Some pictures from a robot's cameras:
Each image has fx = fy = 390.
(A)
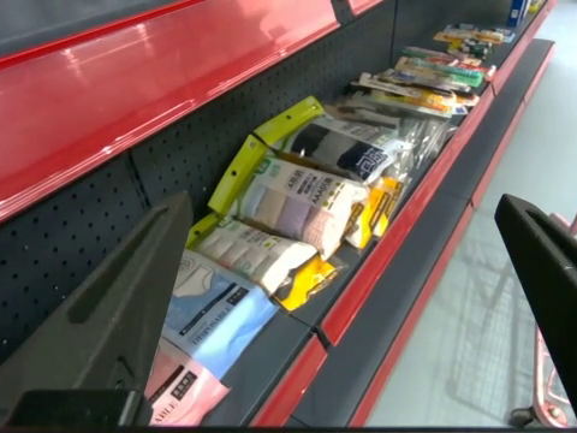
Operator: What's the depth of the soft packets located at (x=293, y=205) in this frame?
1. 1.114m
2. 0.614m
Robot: 2. 0.614m
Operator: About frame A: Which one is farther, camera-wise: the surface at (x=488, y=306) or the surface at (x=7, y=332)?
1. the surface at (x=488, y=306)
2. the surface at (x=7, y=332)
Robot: 1. the surface at (x=488, y=306)
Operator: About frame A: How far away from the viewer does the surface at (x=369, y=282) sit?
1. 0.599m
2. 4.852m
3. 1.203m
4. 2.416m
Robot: 1. 0.599m
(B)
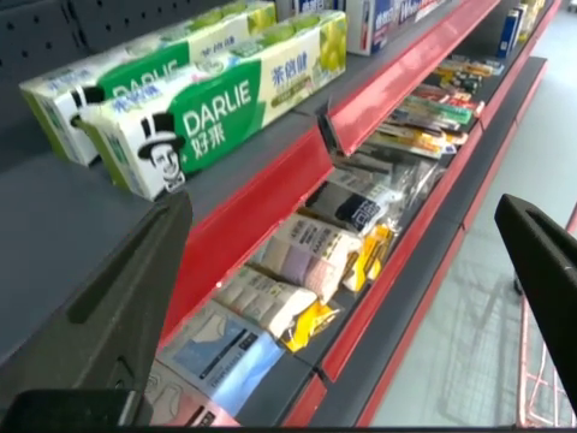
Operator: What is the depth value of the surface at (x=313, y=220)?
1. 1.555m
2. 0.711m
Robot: 2. 0.711m
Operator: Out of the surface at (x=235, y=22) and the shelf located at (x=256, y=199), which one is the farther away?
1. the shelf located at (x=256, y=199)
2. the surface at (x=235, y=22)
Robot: 2. the surface at (x=235, y=22)
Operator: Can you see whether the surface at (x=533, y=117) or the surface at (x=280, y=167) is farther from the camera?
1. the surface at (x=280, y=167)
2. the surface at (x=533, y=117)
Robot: 2. the surface at (x=533, y=117)
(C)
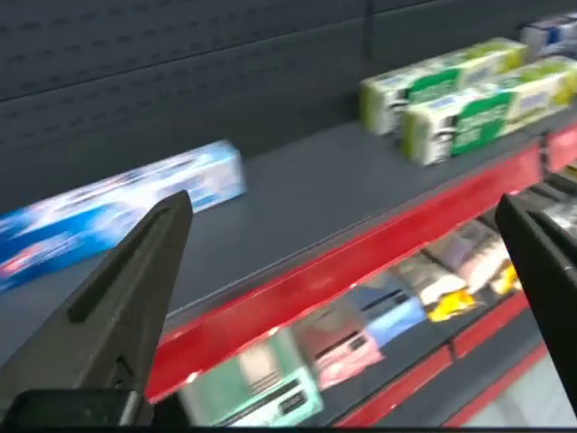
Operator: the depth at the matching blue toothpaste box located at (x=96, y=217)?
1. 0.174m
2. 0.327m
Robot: 2. 0.327m
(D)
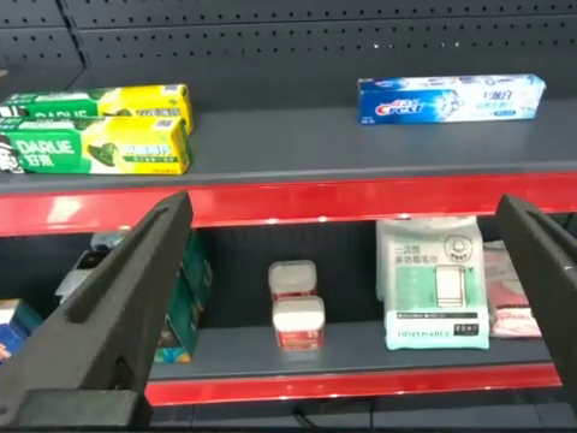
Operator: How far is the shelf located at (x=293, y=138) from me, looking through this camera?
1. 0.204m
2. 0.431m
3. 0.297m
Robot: 2. 0.431m
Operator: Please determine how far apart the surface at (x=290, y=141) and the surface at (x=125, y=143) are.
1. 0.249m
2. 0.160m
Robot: 2. 0.160m
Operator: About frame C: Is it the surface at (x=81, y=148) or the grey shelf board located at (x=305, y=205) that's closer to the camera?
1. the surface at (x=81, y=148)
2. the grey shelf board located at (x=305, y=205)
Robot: 2. the grey shelf board located at (x=305, y=205)
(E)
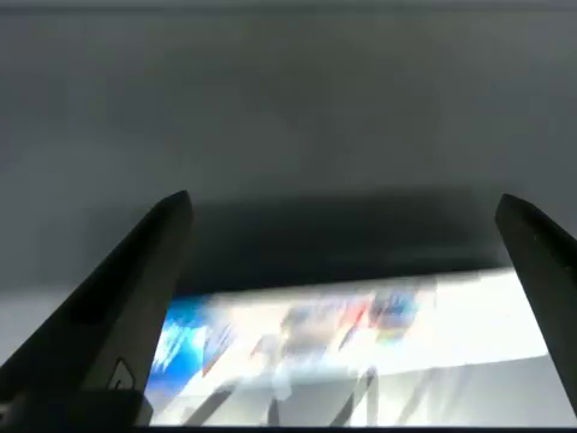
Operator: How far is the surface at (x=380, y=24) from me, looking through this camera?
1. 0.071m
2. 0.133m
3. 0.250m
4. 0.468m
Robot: 3. 0.250m
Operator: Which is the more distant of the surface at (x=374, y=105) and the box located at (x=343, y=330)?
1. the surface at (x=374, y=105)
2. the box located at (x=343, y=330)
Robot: 1. the surface at (x=374, y=105)
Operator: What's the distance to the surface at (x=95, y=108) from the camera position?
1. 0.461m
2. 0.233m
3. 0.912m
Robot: 2. 0.233m
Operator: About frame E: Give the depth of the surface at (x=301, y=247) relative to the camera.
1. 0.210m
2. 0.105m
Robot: 1. 0.210m
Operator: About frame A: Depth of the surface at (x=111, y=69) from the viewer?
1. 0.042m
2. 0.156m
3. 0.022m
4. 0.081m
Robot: 2. 0.156m
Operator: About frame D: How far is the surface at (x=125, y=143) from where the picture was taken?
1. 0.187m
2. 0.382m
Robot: 2. 0.382m
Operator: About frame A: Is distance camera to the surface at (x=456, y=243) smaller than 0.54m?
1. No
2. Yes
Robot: 1. No
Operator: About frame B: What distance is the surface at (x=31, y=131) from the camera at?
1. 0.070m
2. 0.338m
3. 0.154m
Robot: 2. 0.338m
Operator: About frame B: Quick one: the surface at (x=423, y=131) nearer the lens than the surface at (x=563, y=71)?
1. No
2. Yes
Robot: 2. Yes
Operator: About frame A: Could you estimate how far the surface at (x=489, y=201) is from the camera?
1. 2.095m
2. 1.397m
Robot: 2. 1.397m
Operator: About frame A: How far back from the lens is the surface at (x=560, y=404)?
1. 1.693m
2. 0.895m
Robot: 2. 0.895m
